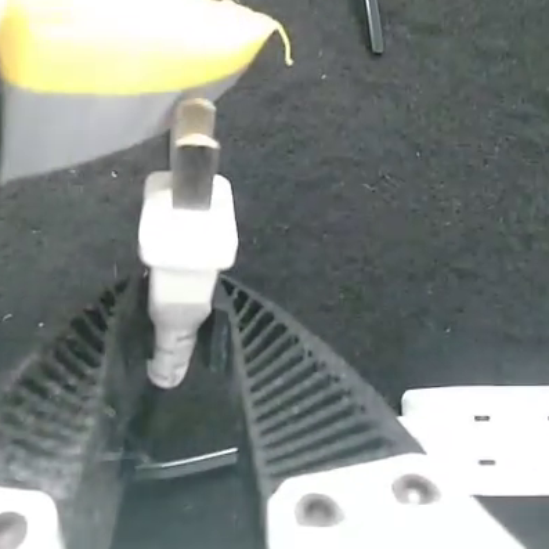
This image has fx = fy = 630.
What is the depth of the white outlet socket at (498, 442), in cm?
17.3
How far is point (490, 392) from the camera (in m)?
0.190
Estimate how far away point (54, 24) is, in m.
0.081
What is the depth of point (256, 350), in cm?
10.8
